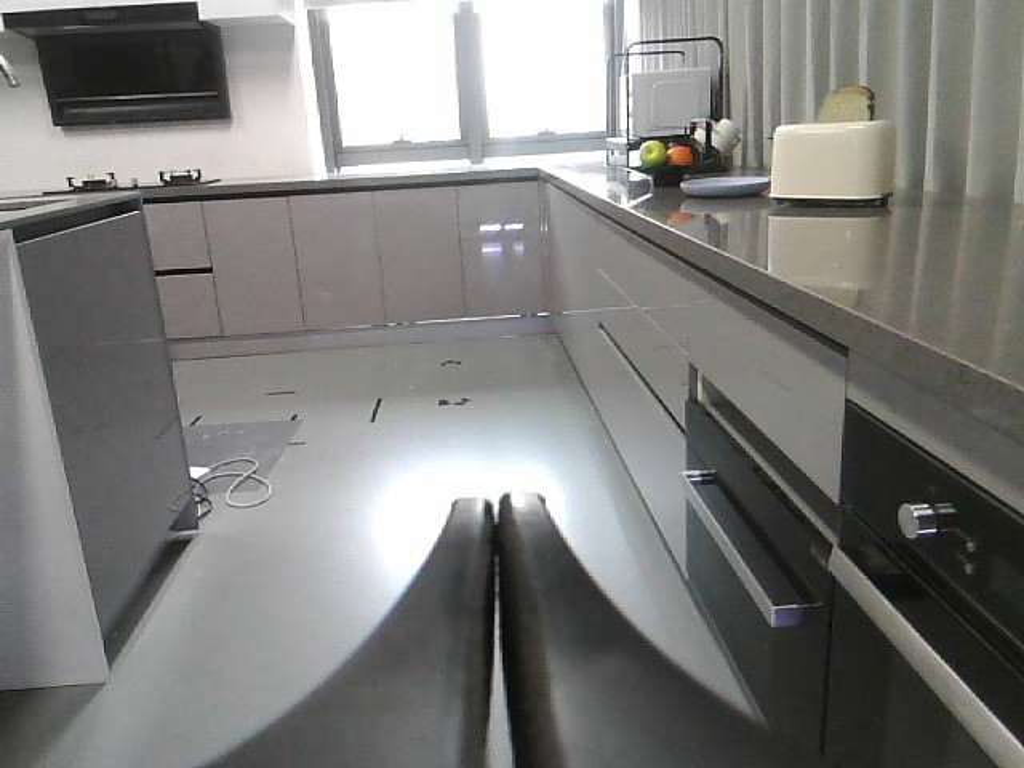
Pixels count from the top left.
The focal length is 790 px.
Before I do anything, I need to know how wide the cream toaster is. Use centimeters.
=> About 14 cm
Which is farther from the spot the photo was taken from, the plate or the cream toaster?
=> The plate
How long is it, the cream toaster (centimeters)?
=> About 22 cm
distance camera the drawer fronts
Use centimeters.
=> About 124 cm
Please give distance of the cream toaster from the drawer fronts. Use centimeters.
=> About 73 cm
